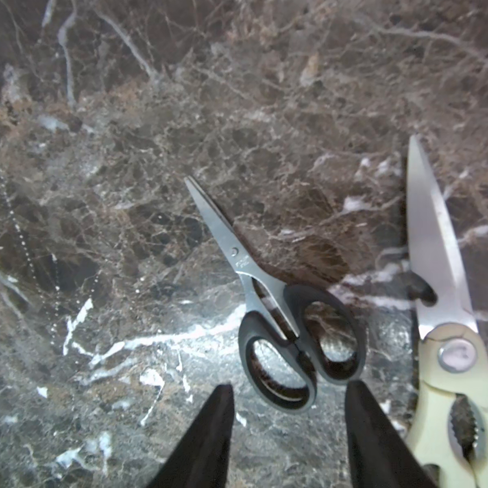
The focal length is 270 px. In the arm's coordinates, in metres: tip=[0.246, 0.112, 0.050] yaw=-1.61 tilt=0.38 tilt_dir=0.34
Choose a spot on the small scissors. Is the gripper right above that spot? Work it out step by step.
Small scissors: pixel (299, 348)
Spot straight below the gripper: (297, 347)
Offset right in the picture ≈ 0.001 m
Offset up in the picture ≈ -0.001 m
Picture right, in the arm's axes = (cos(yaw), sin(yaw)) = (cos(-1.61), sin(-1.61)) = (-0.039, -0.999)
Picture up, in the arm's axes = (-sin(yaw), cos(yaw)) = (0.999, -0.039)
Move = offset right · picture right + offset up · picture up = 0.001 · (-0.039, -0.999) + (-0.001) · (0.999, -0.039) = (-0.001, -0.001) m
Goal = tip + move = (0.246, 0.112) + (-0.001, -0.001) = (0.245, 0.111) m
Distance to move = √((-0.001)² + (-0.001)²) = 0.001 m
Lined up (within 0.02 m)? 0.001 < 0.02, so yes
